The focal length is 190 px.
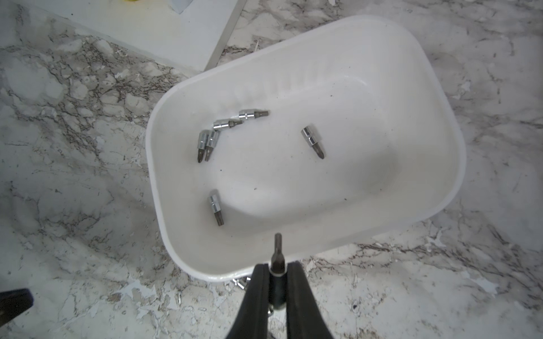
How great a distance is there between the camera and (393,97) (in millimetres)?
192

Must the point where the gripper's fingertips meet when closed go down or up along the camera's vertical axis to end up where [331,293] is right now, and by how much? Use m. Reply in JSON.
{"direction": "down", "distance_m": 0.070}

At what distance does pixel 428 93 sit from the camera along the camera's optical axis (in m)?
0.15

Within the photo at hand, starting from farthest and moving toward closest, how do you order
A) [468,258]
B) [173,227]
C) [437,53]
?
[437,53] > [468,258] > [173,227]

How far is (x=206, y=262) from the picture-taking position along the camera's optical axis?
0.518 feet

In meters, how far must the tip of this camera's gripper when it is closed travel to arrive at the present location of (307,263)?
0.12

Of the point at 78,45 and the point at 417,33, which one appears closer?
the point at 417,33

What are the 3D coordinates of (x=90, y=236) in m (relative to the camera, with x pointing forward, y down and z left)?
(0.232, 0.078, 0.224)

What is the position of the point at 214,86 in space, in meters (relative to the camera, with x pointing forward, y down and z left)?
(0.184, -0.073, 0.056)

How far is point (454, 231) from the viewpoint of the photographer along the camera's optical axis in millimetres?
190

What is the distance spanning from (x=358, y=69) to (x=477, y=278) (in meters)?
0.23

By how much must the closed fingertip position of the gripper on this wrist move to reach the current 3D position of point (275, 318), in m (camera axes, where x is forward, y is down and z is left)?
(0.103, 0.096, -0.002)

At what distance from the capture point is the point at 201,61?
228 mm

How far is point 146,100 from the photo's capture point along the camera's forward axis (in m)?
0.25

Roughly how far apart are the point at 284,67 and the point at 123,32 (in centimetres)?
22.5

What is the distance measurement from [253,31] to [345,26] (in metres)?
0.13

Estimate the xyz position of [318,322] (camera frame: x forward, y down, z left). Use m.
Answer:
(0.061, 0.046, -0.015)

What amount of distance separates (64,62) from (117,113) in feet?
0.39

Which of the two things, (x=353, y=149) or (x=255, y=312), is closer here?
(x=255, y=312)

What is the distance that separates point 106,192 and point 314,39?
0.946 ft

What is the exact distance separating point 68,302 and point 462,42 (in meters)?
0.54

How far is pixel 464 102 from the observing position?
20.5 centimetres

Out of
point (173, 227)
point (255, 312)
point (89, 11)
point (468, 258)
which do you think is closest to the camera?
point (255, 312)

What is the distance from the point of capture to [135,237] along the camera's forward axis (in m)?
0.23

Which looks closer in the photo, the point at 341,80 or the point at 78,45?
the point at 341,80

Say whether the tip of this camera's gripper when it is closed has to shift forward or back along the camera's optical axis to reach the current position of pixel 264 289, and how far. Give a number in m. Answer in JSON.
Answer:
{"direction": "back", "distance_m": 0.019}

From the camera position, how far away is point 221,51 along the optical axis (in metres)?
0.24
